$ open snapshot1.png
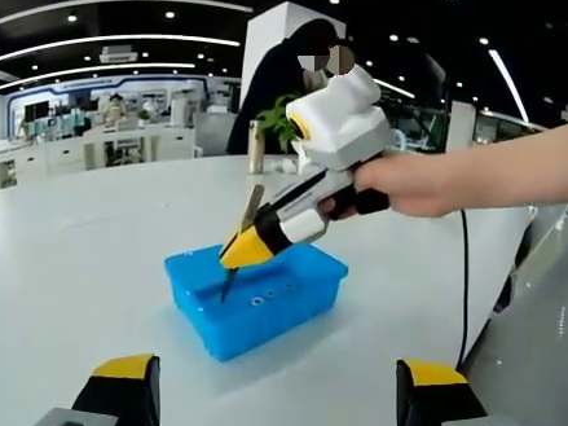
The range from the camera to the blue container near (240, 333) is two hundred sixteen millimetres.
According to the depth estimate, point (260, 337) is two hundred thirty-seven millimetres from the camera.
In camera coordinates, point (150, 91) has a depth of four thousand two hundred twenty-six millimetres.
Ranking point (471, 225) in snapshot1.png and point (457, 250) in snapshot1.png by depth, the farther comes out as point (471, 225) in snapshot1.png.
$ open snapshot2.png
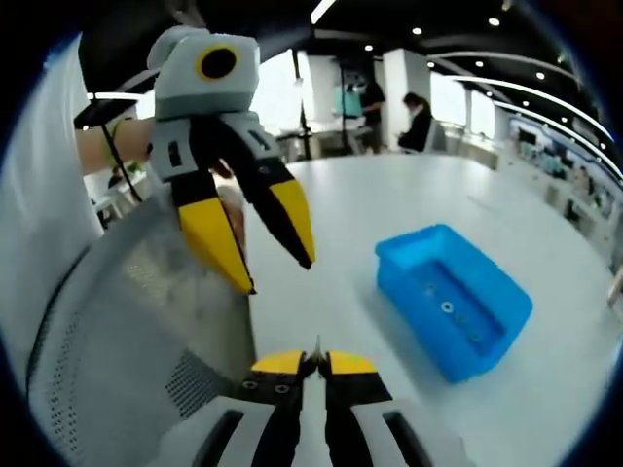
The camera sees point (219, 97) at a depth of one hundred four millimetres.
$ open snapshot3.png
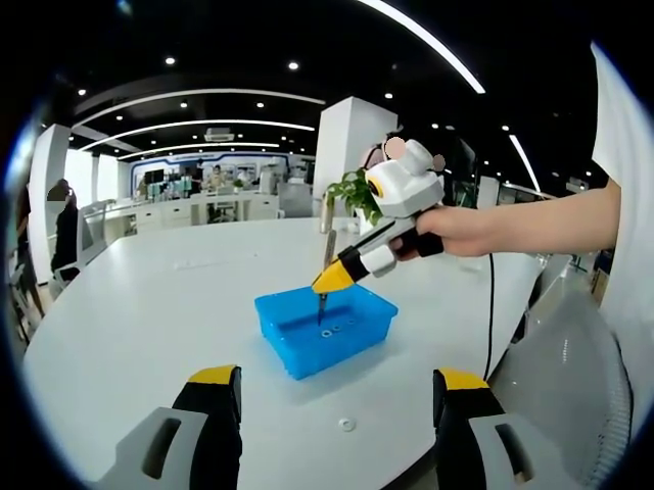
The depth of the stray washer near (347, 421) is one hundred seventy-nine millimetres.
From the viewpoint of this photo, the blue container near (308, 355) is two hundred fifteen millimetres away.
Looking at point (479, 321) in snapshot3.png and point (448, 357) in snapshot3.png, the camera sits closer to point (448, 357) in snapshot3.png.
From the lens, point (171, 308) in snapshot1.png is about two hundred seventy-eight millimetres away.
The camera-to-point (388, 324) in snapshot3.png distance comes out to three hundred one millimetres.
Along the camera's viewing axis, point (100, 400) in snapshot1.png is fifty-six millimetres out.
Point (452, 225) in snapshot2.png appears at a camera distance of three hundred thirty-five millimetres.
